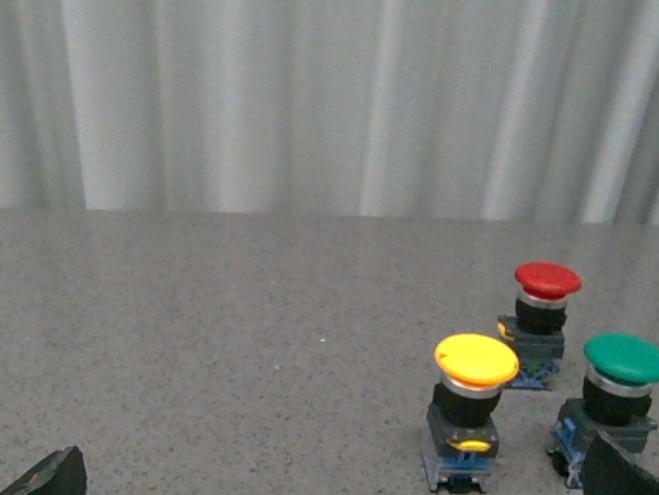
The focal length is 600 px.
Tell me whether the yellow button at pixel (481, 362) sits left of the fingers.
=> no
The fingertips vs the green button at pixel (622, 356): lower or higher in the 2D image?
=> lower
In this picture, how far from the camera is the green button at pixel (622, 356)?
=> 278 millimetres
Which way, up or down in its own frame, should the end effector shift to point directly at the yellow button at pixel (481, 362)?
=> down
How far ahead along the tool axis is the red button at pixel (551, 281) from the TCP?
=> 242 millimetres
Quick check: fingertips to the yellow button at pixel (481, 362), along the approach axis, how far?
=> 155 millimetres
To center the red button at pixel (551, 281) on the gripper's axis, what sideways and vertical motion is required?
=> right: 157 millimetres and down: 79 millimetres
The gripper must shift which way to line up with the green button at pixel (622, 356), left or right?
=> right
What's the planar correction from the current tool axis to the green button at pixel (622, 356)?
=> right: 156 millimetres and down: 79 millimetres
